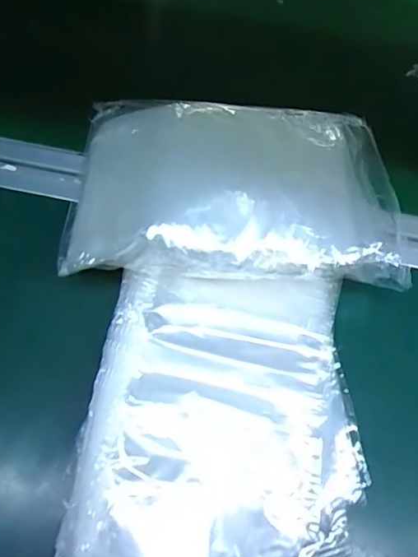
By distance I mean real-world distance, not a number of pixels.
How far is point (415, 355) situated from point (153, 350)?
0.601ft

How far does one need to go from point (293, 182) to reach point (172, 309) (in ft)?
0.355

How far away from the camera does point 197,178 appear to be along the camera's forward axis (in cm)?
28.1

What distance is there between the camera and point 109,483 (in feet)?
0.724

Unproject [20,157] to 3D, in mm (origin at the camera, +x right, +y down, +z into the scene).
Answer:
(-142, -91, 352)

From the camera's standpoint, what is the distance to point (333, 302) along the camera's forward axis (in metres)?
0.286

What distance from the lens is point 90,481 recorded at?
0.217 meters

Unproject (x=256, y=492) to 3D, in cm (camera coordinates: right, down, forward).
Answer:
(2.3, 10.5, 23.1)

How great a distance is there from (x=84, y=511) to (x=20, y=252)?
0.291 metres

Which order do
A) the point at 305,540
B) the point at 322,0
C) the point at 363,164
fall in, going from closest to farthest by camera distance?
the point at 305,540 < the point at 363,164 < the point at 322,0

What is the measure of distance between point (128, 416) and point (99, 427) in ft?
0.050

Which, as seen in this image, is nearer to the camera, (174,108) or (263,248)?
(263,248)

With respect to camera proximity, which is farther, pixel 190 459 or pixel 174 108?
pixel 174 108

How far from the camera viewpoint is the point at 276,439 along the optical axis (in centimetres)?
24.3

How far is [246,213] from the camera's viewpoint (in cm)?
27.0

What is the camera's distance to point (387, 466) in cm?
31.6

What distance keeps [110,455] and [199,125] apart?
20.3 cm

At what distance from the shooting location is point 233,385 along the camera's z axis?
0.260m

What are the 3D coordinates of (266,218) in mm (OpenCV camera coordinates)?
(33, -34, 270)

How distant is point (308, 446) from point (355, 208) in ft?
0.468

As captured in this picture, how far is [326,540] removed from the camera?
22.9 cm

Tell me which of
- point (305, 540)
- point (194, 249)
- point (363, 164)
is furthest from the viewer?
point (363, 164)

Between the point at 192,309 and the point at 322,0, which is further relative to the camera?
the point at 322,0
